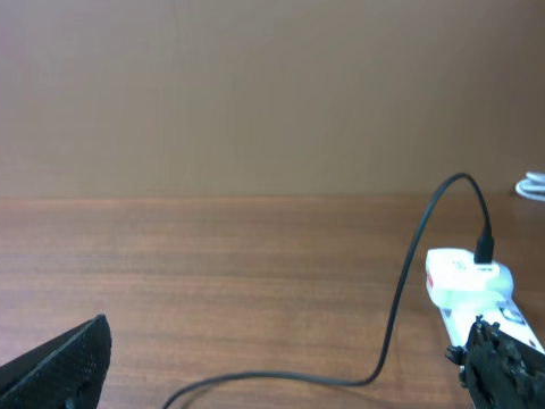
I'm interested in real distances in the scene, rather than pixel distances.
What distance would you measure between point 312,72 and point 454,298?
1.231 ft

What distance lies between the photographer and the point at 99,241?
540 mm

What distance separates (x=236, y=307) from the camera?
38.7 centimetres

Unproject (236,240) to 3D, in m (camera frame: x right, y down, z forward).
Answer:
(-0.049, 0.049, 0.514)

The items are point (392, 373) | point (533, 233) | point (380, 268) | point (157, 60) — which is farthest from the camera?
point (157, 60)

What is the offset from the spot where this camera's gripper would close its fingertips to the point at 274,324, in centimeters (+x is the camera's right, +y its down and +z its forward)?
(-0.2, 8.2, 26.4)

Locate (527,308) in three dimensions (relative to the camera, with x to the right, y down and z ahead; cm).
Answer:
(24.8, 10.1, 34.4)

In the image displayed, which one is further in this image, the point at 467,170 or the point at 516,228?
the point at 467,170

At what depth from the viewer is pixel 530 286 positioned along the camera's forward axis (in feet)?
1.22

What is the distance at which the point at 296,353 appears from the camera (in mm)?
323

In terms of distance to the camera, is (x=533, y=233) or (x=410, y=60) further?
(x=410, y=60)

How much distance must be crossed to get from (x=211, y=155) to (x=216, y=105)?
3.35 inches

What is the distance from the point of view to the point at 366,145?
58.3 centimetres

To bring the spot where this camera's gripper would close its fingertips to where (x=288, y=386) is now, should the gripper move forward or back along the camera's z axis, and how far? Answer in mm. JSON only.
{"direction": "forward", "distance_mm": 199}

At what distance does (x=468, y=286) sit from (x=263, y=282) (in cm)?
21.2

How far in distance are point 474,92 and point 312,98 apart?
0.777ft

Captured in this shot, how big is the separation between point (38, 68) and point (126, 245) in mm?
337

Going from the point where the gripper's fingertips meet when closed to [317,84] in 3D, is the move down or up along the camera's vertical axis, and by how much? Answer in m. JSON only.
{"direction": "up", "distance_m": 0.215}

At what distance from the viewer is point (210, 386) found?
0.985 feet

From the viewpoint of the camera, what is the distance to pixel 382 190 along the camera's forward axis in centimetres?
61.3

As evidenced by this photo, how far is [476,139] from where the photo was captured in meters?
0.55

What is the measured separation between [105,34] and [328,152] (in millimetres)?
388

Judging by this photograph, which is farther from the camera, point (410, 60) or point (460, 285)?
point (410, 60)

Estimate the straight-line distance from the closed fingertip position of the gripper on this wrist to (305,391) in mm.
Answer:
225

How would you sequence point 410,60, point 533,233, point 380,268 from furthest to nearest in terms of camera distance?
point 410,60 → point 533,233 → point 380,268

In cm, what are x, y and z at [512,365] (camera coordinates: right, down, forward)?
(4.9, 3.3, 7.3)

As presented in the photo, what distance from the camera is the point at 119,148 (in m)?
0.65
